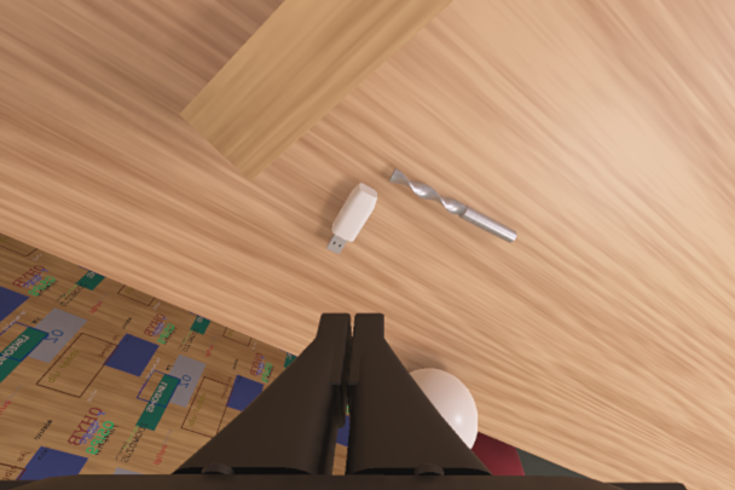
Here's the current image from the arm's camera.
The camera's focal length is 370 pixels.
In my own camera frame, to point at the block @ <311, 58> I have to go up.
Along the gripper's pointing direction, the block @ <311, 58> lies ahead of the fingertips by 7.2 centimeters.
To be in line with the drill bit @ <456, 207>, the fingertips should slide 4.9 centimeters to the right.
Using the gripper's own axes, the move from the fingertips to the point at <551, 199> is 10.4 centimeters to the right, 0.0 centimeters up and 11.1 centimeters forward.
Measured from the fingertips, the plug @ <352, 217> is 9.3 centimeters away.
Measured along the approach axis, the fingertips are short of the drill bit @ <456, 207> by 10.3 centimeters.
Looking down the gripper's axis, the fingertips are behind the point at <209, 173> by 10.2 centimeters.
In the gripper frame, the vertical correction needed to align with the point at <209, 173> is 1.8 centimeters up.
